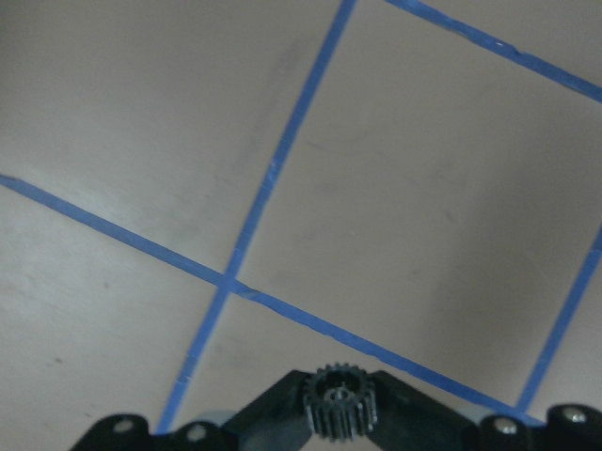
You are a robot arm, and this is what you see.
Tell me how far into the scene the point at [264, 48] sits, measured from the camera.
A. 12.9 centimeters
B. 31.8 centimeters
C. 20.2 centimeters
B. 31.8 centimeters
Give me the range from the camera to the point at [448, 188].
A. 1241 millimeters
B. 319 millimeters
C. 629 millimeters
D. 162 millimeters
B. 319 millimeters
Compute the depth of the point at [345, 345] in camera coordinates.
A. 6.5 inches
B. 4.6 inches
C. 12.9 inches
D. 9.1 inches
C. 12.9 inches
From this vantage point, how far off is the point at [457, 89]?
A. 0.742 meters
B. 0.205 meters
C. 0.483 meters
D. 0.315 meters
D. 0.315 meters
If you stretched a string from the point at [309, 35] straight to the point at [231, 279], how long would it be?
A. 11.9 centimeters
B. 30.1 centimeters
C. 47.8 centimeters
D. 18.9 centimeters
D. 18.9 centimeters
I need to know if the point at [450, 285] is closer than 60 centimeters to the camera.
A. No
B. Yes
B. Yes
